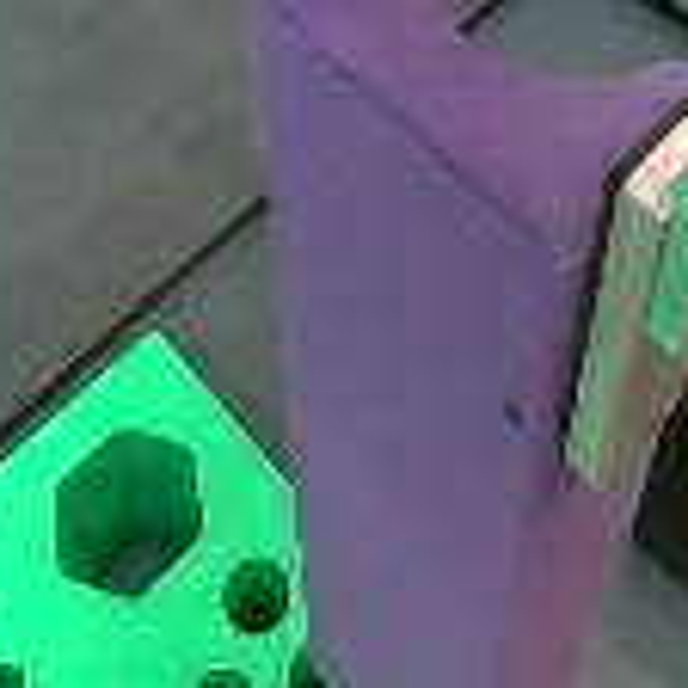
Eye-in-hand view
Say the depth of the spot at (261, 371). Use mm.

419 millimetres

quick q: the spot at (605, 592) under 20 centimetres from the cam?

nope

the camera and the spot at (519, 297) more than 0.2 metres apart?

nope

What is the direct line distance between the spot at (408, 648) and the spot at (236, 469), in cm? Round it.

14 centimetres

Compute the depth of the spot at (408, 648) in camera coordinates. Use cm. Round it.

20 centimetres

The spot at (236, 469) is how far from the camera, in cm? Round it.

33 centimetres

